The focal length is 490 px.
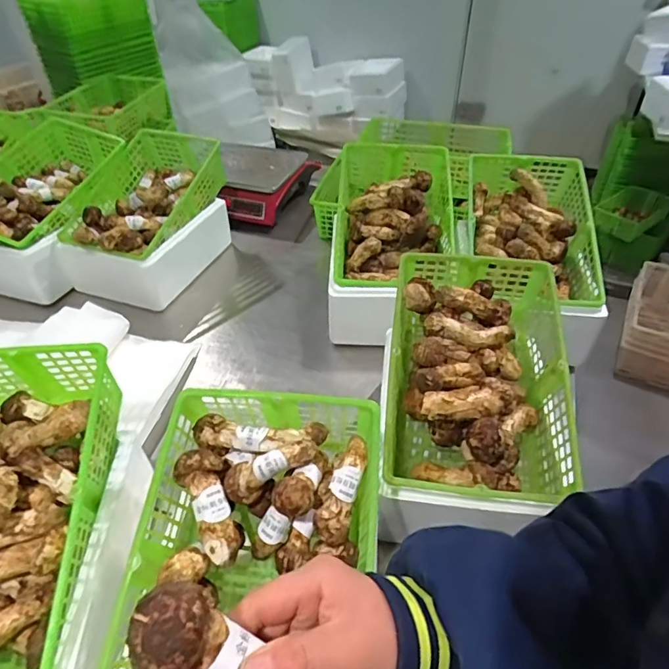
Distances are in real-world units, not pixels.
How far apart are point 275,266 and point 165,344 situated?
0.307m

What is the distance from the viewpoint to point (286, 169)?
3.802ft

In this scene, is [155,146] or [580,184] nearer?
[580,184]

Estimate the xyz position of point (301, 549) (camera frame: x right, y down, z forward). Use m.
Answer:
(-0.033, 0.217, 0.491)

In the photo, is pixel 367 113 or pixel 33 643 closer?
pixel 33 643

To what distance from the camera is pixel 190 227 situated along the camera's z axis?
3.307ft

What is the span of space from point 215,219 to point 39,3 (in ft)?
2.962

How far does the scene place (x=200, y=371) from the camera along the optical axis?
862 millimetres

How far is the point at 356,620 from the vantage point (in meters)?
0.260

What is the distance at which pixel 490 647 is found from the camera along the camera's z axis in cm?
26.0

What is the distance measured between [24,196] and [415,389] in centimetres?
85.9

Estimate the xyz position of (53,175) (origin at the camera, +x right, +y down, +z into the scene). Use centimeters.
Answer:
(-62.1, -35.2, 107.7)

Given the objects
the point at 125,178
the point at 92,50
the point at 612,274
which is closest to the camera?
the point at 125,178

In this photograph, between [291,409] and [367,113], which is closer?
[291,409]

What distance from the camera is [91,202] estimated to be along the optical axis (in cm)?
100.9

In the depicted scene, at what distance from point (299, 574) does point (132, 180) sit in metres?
1.008

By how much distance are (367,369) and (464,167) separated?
0.481 metres

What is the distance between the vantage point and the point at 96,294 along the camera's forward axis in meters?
1.009

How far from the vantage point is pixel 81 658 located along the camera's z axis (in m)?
0.449

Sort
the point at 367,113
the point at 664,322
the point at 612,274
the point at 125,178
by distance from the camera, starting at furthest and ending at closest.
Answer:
the point at 367,113 > the point at 612,274 > the point at 664,322 > the point at 125,178

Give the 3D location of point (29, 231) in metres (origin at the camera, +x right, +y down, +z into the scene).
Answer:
(-0.583, -0.196, 0.931)

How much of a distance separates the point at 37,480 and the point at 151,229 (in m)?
0.579

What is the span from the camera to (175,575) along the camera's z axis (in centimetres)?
44.9
